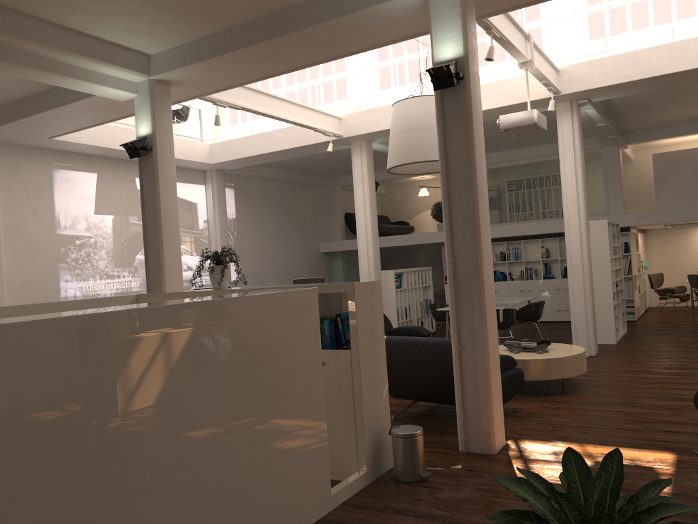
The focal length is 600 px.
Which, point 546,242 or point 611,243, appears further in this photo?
point 546,242

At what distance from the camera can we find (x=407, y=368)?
7.62 meters

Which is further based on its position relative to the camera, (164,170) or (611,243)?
(611,243)

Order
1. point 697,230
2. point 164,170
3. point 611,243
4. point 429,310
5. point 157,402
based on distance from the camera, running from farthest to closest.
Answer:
point 697,230 → point 429,310 → point 611,243 → point 164,170 → point 157,402

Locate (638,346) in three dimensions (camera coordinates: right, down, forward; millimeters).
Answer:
(6028, 1754, 12592)

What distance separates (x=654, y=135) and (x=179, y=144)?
42.0 ft

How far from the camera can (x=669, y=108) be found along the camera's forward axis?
14.5 metres

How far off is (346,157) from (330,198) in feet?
13.8

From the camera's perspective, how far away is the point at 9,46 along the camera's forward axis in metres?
7.28

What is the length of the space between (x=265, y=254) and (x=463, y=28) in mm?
13306

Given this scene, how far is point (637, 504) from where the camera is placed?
327cm

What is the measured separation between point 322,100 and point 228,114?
10.4 ft

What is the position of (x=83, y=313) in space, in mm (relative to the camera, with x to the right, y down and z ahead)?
(-1472, 285, 3352)

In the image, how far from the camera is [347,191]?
23496mm

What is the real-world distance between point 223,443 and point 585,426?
4.79 meters

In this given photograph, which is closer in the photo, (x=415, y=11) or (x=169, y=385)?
(x=169, y=385)

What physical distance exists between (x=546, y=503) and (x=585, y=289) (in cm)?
893

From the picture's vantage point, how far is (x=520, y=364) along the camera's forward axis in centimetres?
875

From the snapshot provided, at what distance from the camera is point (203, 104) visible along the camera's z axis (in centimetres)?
1698

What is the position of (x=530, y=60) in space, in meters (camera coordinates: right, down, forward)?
(2.80, -3.10, 9.31)

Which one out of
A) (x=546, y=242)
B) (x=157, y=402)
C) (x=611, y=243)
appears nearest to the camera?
(x=157, y=402)

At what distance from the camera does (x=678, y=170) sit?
1700 cm

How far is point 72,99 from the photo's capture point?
31.9ft
